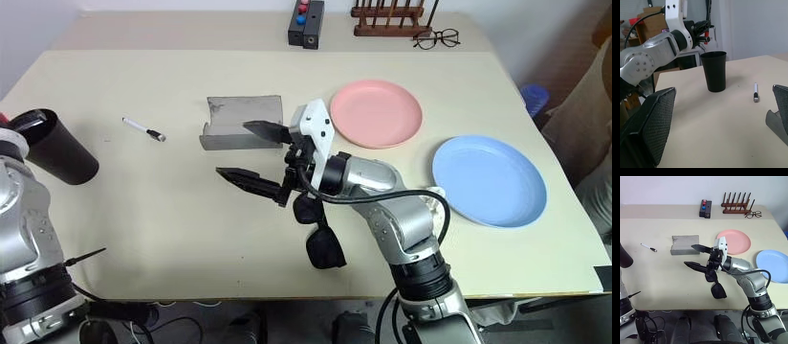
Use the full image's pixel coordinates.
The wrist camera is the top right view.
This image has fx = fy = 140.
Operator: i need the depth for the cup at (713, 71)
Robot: About 38.7 centimeters.
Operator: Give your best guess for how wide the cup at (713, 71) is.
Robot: About 6.3 centimeters.
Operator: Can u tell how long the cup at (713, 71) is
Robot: About 12.7 centimeters.
